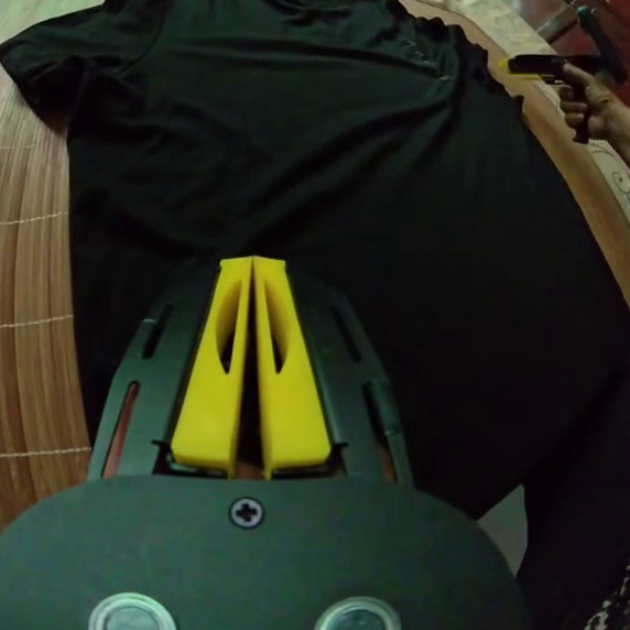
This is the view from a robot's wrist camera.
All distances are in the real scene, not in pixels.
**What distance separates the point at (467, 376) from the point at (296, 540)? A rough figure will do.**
I'd say 18 centimeters.

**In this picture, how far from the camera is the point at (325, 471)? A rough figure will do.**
It's roughly 7 centimeters from the lens.

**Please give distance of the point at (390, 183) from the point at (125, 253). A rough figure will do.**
About 19 centimeters apart.

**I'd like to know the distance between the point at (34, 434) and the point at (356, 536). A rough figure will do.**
My estimate is 16 centimeters.

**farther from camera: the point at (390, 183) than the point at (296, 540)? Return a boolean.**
True

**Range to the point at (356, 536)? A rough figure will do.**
5 centimeters.

